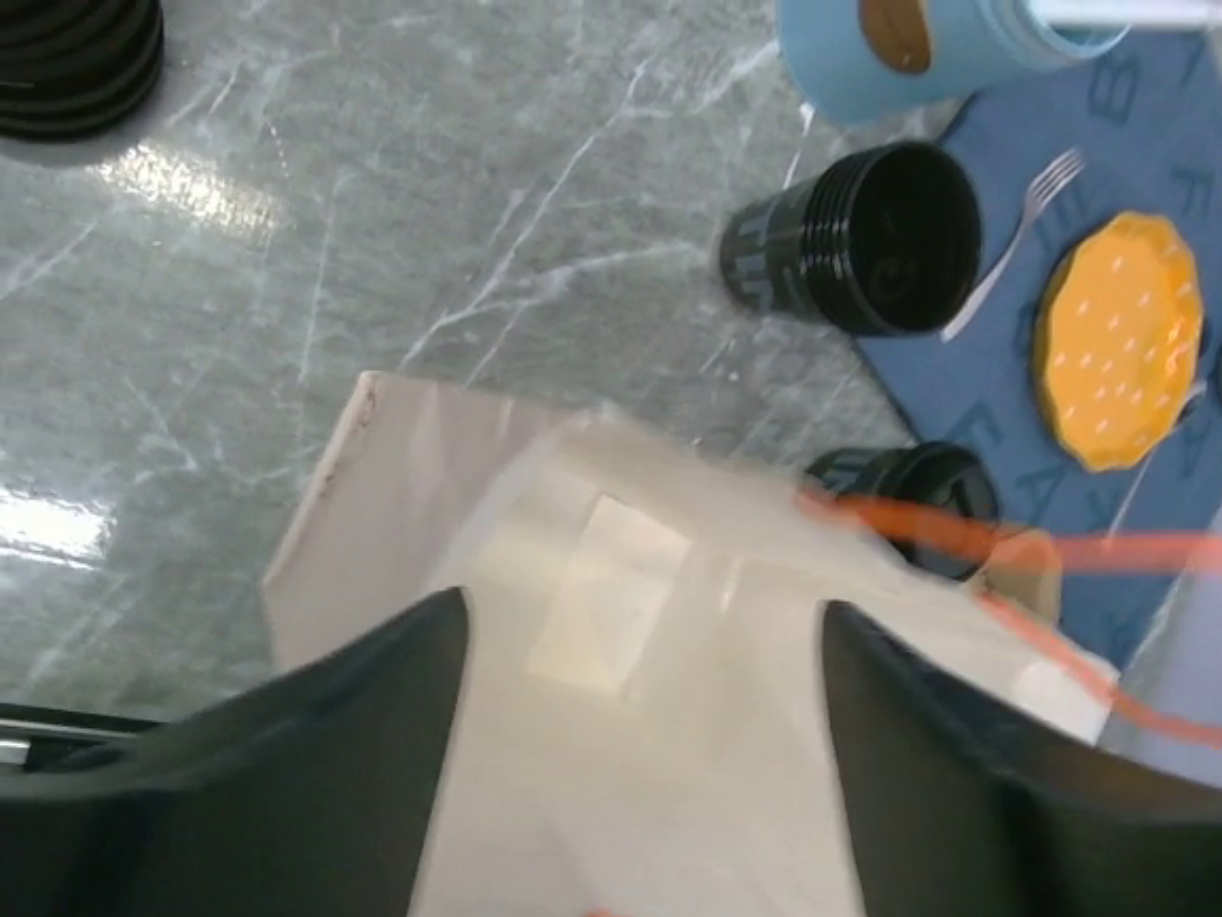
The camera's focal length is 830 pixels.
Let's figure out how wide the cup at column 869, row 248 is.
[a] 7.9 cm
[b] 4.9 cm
[a] 7.9 cm
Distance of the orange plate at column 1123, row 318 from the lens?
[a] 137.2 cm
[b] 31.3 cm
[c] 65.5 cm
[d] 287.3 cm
[c] 65.5 cm
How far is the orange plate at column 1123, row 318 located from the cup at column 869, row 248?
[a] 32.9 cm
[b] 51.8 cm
[a] 32.9 cm
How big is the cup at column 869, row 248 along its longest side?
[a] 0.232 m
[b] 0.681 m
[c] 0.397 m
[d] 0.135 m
[d] 0.135 m
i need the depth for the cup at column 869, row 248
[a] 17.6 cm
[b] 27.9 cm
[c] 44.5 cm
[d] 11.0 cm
[c] 44.5 cm
